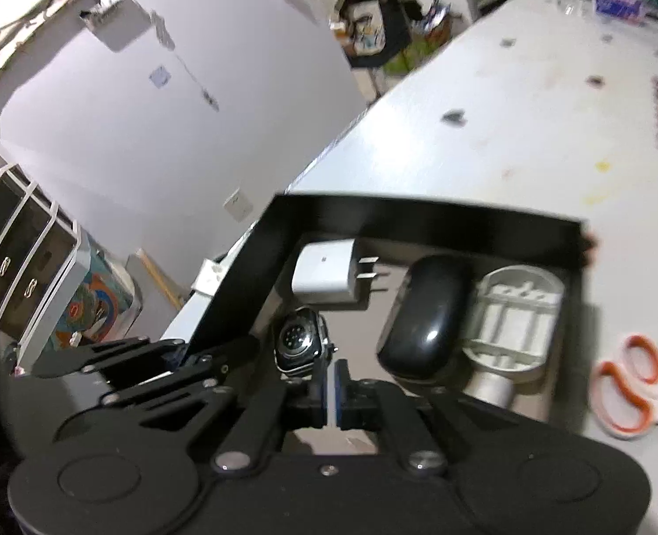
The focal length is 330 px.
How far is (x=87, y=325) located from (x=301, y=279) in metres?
0.68

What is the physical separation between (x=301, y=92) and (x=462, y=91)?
92.6 cm

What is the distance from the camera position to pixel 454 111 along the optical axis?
0.32 metres

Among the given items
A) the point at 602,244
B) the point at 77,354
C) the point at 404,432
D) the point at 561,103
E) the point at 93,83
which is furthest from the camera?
the point at 93,83

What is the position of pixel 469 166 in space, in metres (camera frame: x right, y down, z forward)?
(0.125, -0.092, 0.267)

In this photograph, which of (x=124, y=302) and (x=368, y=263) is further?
(x=124, y=302)

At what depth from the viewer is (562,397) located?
0.472ft

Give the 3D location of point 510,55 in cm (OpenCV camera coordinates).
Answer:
(26.2, -31.6, 35.3)

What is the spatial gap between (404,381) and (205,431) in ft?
0.48

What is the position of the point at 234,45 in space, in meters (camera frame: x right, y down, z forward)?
(-0.306, -0.725, 0.860)

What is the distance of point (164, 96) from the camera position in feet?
2.62

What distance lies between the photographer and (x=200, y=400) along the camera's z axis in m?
0.08

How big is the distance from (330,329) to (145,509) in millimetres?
196

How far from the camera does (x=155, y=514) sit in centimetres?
3.5

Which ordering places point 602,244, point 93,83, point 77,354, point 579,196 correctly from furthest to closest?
point 93,83, point 579,196, point 602,244, point 77,354

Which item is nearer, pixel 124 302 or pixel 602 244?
pixel 602 244

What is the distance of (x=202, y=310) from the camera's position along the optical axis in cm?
29.6

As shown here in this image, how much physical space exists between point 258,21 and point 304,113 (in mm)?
411

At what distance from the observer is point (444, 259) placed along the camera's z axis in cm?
18.5

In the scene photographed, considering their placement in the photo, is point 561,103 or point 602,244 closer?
point 602,244

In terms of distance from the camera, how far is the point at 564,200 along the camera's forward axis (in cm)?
20.9

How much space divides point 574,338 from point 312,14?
4.318ft

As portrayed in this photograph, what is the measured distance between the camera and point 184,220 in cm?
102.5
